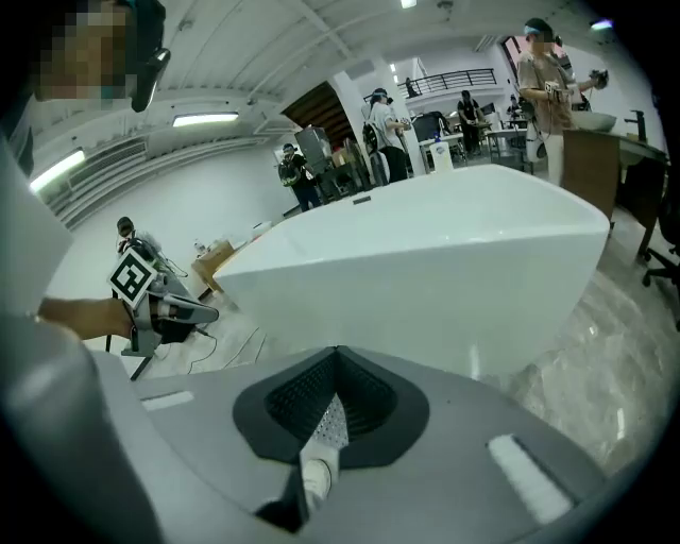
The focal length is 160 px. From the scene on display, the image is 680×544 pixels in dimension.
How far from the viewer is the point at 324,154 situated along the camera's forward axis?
310.2 cm

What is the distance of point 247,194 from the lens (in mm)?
3497

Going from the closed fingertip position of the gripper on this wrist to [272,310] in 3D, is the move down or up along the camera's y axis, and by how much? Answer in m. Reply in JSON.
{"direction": "down", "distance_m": 0.130}

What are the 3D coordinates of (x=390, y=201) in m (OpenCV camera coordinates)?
(0.271, -0.363, 0.793)

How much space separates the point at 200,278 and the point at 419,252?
359.0 cm

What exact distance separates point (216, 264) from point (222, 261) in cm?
11.6

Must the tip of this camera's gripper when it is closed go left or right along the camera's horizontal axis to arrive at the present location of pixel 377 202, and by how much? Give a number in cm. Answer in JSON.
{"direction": "right", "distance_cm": 21.6}

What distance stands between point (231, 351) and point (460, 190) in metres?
1.849

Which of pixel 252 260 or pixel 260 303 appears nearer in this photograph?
pixel 260 303

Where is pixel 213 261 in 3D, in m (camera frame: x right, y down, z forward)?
(-1.974, -0.122, 2.133)

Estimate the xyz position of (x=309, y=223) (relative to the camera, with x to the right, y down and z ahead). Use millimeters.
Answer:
(-206, -321, 1083)

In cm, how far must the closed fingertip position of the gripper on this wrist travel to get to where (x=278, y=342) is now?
101.9

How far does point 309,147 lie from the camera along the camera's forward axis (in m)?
3.061

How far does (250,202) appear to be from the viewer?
11.744 feet

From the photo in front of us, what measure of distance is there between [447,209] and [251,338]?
1.535 metres

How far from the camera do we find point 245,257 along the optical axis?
3.039ft

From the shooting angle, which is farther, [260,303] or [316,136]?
[316,136]

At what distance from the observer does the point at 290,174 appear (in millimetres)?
2343

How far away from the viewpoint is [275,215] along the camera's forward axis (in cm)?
427.9

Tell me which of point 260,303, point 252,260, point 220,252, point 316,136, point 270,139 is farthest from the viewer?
point 270,139

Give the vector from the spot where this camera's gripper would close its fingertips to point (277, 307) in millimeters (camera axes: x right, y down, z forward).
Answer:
(-247, 104, 524)

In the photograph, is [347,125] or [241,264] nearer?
[241,264]

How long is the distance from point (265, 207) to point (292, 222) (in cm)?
349.7

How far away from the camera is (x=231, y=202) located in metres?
3.148

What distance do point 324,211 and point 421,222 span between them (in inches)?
23.15

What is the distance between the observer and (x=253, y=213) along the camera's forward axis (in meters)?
3.661

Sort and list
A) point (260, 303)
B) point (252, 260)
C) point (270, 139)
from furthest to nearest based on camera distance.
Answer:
point (270, 139)
point (252, 260)
point (260, 303)
